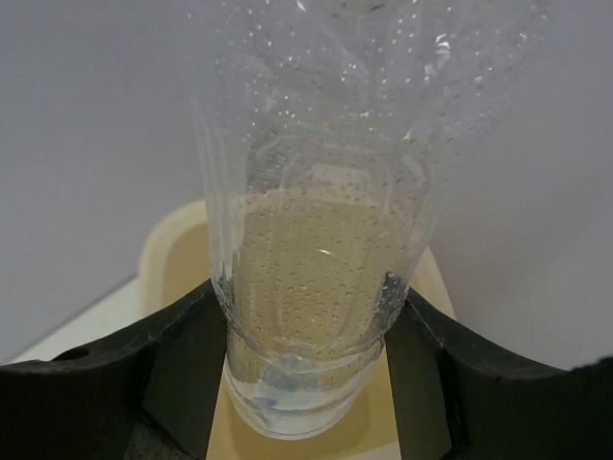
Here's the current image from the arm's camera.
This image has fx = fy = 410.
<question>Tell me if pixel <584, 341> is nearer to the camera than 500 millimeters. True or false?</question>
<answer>True</answer>
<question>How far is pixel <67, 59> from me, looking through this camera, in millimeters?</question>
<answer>Pixel <67, 59> sits about 316 millimeters away.</answer>
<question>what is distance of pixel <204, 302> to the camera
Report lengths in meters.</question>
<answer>0.115 meters, roughly.</answer>
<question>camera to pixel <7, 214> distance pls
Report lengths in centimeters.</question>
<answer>About 37.0 centimeters from the camera.</answer>
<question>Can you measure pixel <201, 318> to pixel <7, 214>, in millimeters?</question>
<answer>Best guess: 355 millimeters.</answer>
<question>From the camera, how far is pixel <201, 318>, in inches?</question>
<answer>I'd say 4.4 inches.</answer>
